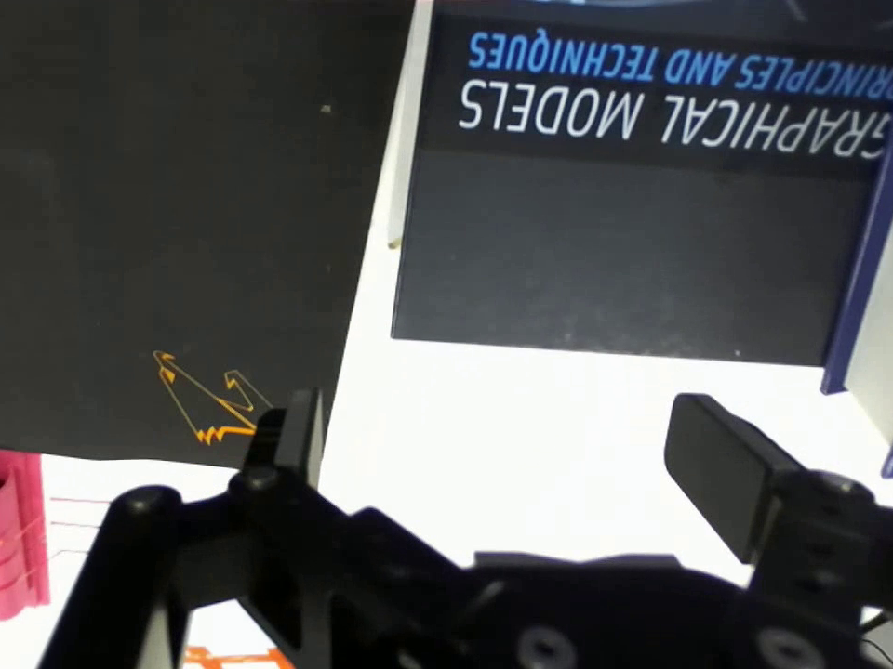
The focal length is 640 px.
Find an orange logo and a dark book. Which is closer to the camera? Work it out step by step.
Orange logo: at (238, 410), depth ≈ 29.6 cm
Dark book: at (647, 151), depth ≈ 15.3 cm
Compare the depths: 15.3 < 29.6
Answer: dark book
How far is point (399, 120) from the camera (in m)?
0.20
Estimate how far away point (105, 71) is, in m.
0.19
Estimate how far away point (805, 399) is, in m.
0.30
